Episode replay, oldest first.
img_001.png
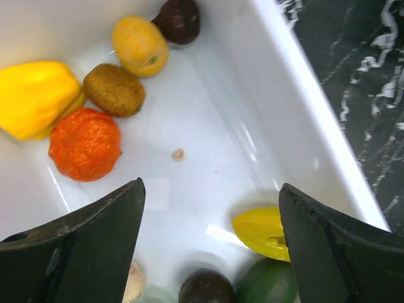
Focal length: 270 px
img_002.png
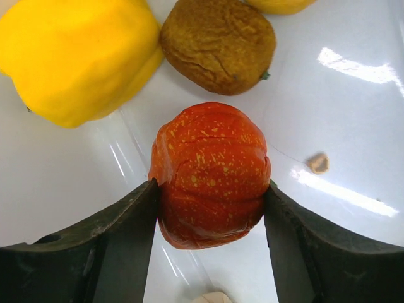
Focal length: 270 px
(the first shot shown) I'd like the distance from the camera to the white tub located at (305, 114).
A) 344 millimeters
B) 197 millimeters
B)
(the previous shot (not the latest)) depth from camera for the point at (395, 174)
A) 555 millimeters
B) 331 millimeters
B)
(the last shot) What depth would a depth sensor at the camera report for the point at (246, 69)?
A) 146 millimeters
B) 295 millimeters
A)
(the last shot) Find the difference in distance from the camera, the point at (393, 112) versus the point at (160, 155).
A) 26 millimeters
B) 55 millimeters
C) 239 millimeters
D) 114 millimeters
A)
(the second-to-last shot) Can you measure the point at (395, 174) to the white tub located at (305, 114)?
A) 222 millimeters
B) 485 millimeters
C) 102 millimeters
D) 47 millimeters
A)
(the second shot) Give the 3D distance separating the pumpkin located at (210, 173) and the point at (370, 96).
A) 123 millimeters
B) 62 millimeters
A)
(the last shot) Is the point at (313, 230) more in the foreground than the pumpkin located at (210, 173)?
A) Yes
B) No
A)
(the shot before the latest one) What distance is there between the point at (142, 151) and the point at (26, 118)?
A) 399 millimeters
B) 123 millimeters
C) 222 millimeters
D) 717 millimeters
B)
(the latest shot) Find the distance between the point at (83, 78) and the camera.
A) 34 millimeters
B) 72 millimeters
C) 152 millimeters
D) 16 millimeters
C)
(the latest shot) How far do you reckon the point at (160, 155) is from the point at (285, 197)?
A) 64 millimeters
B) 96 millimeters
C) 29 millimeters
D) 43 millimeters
A)
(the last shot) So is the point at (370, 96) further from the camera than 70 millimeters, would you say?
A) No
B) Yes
B)
